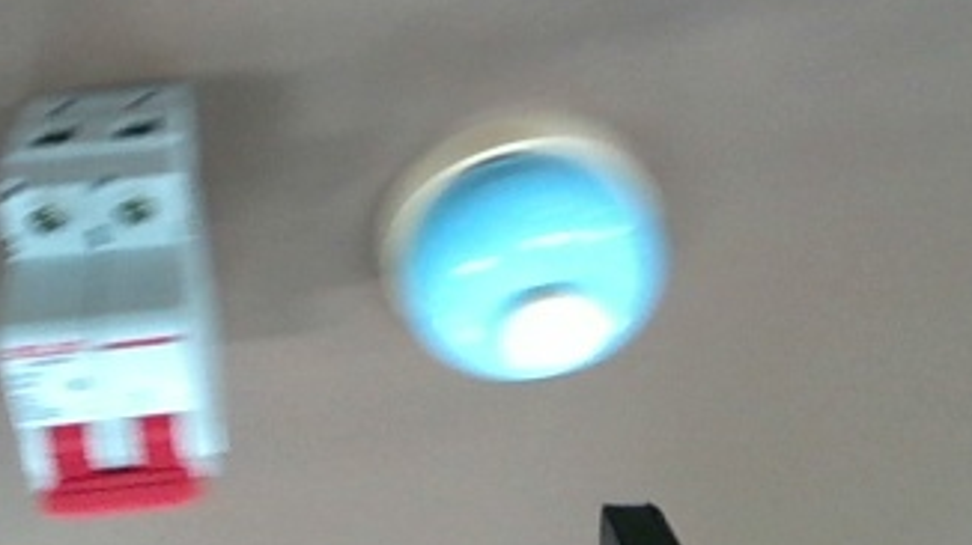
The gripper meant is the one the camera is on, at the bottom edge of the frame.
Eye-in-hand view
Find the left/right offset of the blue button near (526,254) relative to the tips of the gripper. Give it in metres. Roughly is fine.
0.05 m right
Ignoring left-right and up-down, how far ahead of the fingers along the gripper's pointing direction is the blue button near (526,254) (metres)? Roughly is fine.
0.09 m
